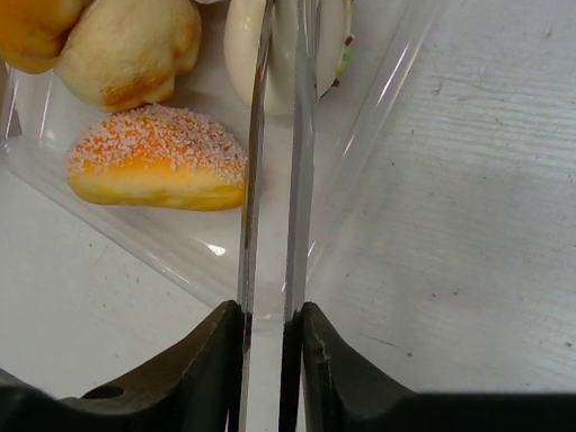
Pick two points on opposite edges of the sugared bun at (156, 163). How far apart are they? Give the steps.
Real size ≈ 5.0 cm
Edges: (154, 205), (160, 106)
Size in the image = √((160 − 154)² + (205 − 106)²) = 99 px
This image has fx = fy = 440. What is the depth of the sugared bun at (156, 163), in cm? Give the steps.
Distance from the camera = focal length × real size ÷ size in the image = 440 × 5.0 ÷ 99 = 22.2 cm
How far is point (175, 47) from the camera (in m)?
0.206
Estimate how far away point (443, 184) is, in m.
0.209
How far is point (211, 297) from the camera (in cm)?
27.9
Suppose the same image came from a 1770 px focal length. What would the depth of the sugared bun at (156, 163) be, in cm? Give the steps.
Distance from the camera = focal length × real size ÷ size in the image = 1770 × 5.0 ÷ 99 = 89.4 cm
